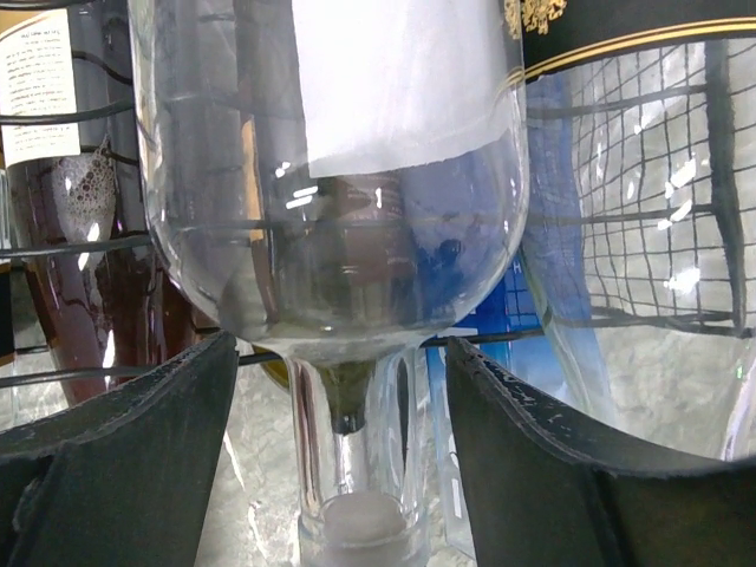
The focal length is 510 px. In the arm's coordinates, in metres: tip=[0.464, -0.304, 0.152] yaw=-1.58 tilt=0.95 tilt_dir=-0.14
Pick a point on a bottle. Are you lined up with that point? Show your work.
Bottle: at (117, 315)
Where the gripper would land, going straight down: (340, 346)
Gap right in the image: about -0.080 m
Gap up in the image: about 0.007 m
Image right, in the arm's axes = (cos(yaw), sin(yaw)) = (cos(-1.58), sin(-1.58)) = (-0.009, -1.000)
Image up, in the arm's axes = (-sin(yaw), cos(yaw)) = (1.000, -0.009)
Move = gap right * image right + gap up * image up = -0.080 * (-0.009, -1.000) + 0.007 * (1.000, -0.009) = (0.008, 0.080) m
New position = tip + move = (0.464, -0.304) + (0.008, 0.080) = (0.472, -0.224) m
Distance to move = sqrt(0.008^2 + 0.080^2) = 0.080 m
Lined up (within 0.02 m)? 0.080 >= 0.02, so no
